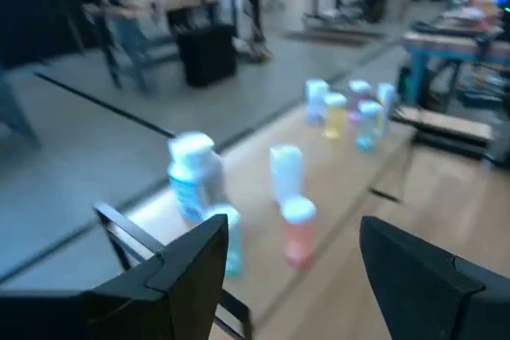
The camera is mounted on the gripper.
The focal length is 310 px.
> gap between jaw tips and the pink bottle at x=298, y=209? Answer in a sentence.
Measured at the fingertips, my distance to the pink bottle at x=298, y=209 is 0.143 m.
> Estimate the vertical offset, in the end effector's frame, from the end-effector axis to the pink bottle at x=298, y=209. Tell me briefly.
Move 0.055 m down.
